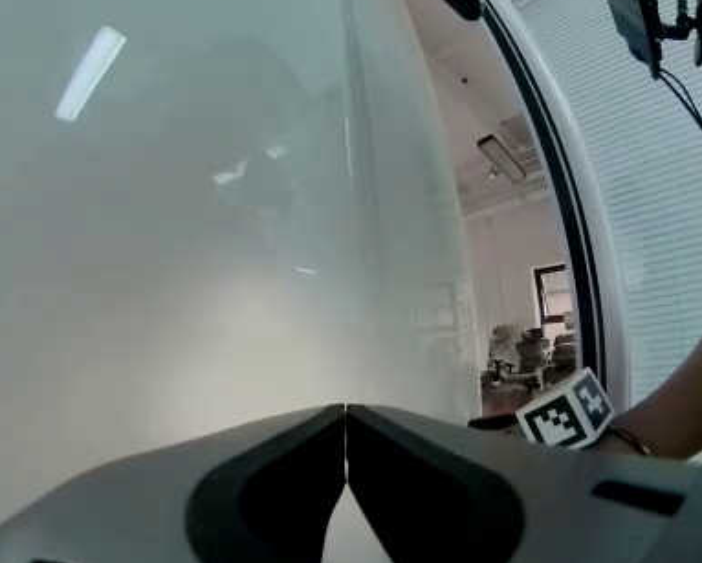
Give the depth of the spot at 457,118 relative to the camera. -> Approx. 10.9 feet
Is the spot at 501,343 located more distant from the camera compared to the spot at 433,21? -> Yes
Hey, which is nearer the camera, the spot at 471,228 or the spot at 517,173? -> The spot at 517,173
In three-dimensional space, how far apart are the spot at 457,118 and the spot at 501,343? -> Approx. 11.1 feet
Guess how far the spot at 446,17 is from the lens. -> Approx. 6.8 feet
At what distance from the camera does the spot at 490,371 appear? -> Approx. 12.5 feet
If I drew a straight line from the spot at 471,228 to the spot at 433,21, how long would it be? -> Approx. 11.0 feet
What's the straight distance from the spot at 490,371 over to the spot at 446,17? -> Approx. 14.8 feet
